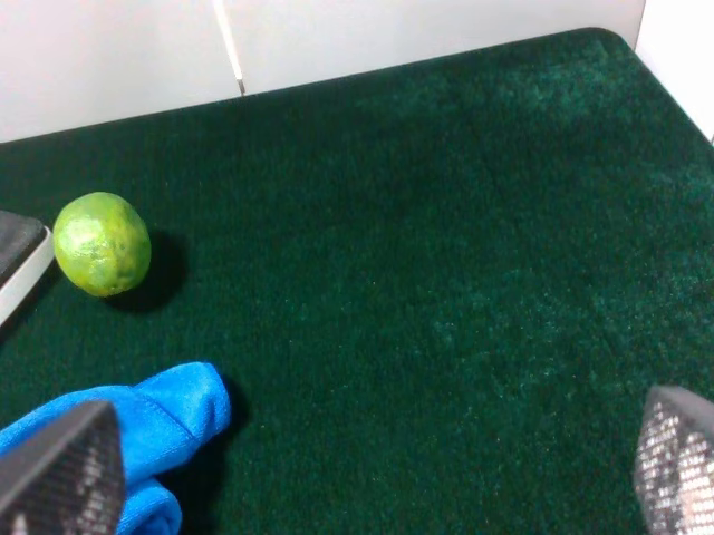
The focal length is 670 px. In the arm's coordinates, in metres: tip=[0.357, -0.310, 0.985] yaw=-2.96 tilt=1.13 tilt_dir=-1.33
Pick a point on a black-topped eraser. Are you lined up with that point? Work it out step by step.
Black-topped eraser: at (20, 251)
Spot straight below the gripper: below the image
Offset right in the image ≈ -0.242 m
Offset up in the image ≈ 0.245 m
Image right, in the arm's axes = (cos(yaw), sin(yaw)) = (cos(-2.96), sin(-2.96)) = (-0.984, -0.181)
Image up, in the arm's axes = (-sin(yaw), cos(yaw)) = (0.181, -0.984)
Move = offset right × image right + offset up × image up = -0.242 × (-0.984, -0.181) + 0.245 × (0.181, -0.984) = (0.282, -0.197) m
Target = tip + move = (0.357, -0.310) + (0.282, -0.197) = (0.639, -0.507) m
Distance to move = √(0.282² + (-0.197)²) = 0.344 m
Lined up (within 0.02 m)? 0.344 ≥ 0.02, so no
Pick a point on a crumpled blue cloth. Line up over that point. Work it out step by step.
Crumpled blue cloth: at (146, 428)
Spot straight below the gripper: below the image
Offset right in the image ≈ -0.122 m
Offset up in the image ≈ 0.100 m
Image right, in the arm's axes = (cos(yaw), sin(yaw)) = (cos(-2.96), sin(-2.96)) = (-0.984, -0.181)
Image up, in the arm's axes = (-sin(yaw), cos(yaw)) = (0.181, -0.984)
Move = offset right × image right + offset up × image up = -0.122 × (-0.984, -0.181) + 0.100 × (0.181, -0.984) = (0.138, -0.076) m
Target = tip + move = (0.357, -0.310) + (0.138, -0.076) = (0.495, -0.386) m
Distance to move = √(0.138² + (-0.076)²) = 0.158 m
Lined up before moving (within 0.02 m)? 0.158 ≥ 0.02, so no
